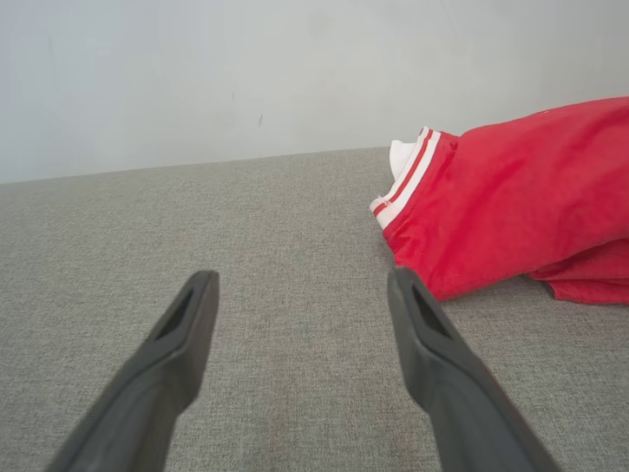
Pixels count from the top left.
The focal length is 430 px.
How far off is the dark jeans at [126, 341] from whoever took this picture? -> not in view
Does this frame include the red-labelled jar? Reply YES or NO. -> NO
Find the garment. Give the pixel, then the depth in millimeters. -> [612, 194], 191 mm
